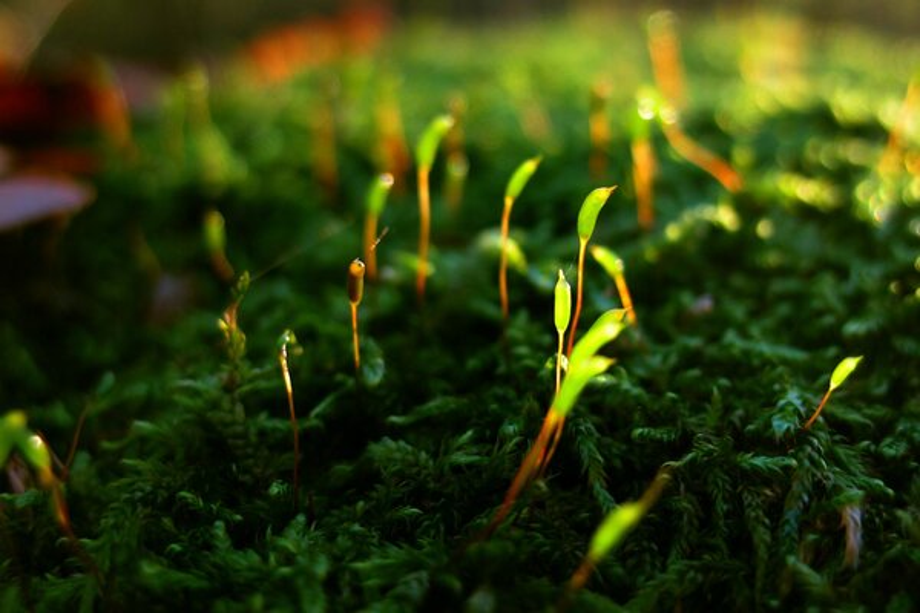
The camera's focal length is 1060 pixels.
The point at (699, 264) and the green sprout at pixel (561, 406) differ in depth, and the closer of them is the green sprout at pixel (561, 406).
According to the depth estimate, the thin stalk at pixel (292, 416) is 7.0 centimetres from the camera.
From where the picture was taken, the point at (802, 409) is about 7.2 centimetres away.
